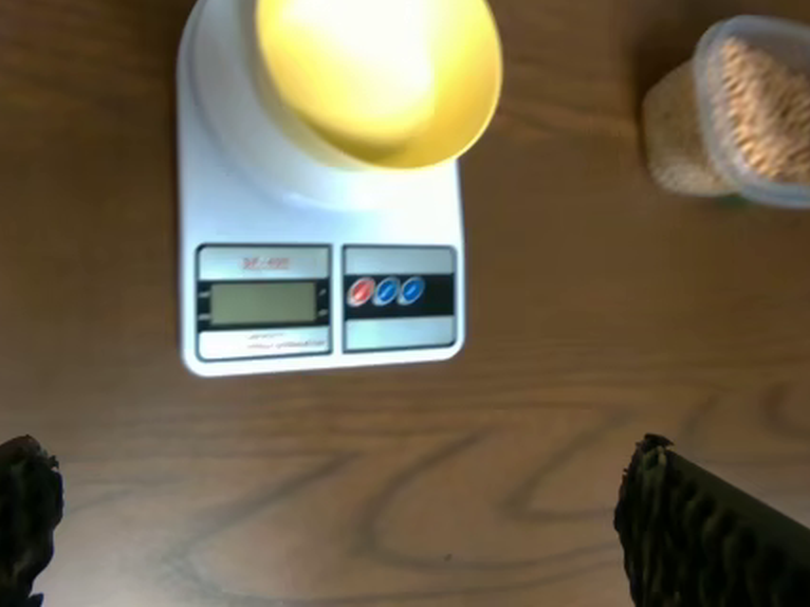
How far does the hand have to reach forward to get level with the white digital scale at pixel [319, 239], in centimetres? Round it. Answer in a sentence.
Only counting the approach direction, the white digital scale at pixel [319, 239] is forward of the fingertip plane by 21 cm.

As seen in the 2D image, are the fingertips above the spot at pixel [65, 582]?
Yes.

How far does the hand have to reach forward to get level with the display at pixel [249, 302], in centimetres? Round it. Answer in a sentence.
Only counting the approach direction, the display at pixel [249, 302] is forward of the fingertip plane by 19 cm.

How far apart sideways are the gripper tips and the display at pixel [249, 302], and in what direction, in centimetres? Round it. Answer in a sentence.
To line the gripper up with the display at pixel [249, 302], it needs to move 5 cm to the left.

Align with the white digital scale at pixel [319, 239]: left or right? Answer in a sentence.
For alignment with the white digital scale at pixel [319, 239], the direction of travel is left.

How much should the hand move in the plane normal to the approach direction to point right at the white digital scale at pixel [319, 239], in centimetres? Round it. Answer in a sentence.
In the gripper's own frame, pointing the fingers straight at the white digital scale at pixel [319, 239] calls for a shift of 1 cm to the left and 5 cm down.

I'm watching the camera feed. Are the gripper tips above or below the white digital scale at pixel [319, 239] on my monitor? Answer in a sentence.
In the frame, the gripper tips are below the white digital scale at pixel [319, 239].

